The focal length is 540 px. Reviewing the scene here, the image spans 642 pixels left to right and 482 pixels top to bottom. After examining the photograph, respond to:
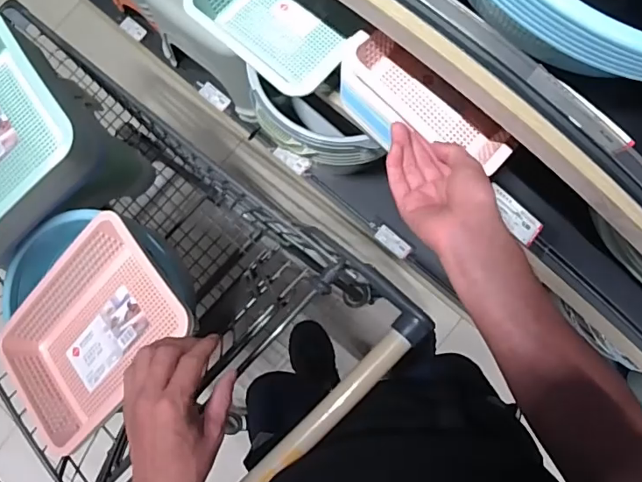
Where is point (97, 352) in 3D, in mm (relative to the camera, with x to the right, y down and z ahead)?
(-298, 151, 665)

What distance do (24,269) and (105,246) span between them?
137 mm

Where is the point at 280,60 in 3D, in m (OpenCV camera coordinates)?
(-0.060, -0.260, 0.751)

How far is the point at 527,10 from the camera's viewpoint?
0.964 ft

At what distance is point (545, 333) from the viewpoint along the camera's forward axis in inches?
14.96

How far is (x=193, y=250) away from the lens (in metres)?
1.018

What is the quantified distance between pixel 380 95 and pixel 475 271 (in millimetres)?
263

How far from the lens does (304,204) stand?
4.600 feet

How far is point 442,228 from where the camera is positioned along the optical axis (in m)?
0.434

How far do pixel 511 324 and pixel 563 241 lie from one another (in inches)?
14.57

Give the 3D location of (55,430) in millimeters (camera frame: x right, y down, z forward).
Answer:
(-345, 249, 611)

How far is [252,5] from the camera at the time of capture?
743 mm

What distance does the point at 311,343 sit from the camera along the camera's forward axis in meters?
1.412

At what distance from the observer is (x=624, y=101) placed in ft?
1.244

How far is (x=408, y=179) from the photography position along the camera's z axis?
0.501 meters
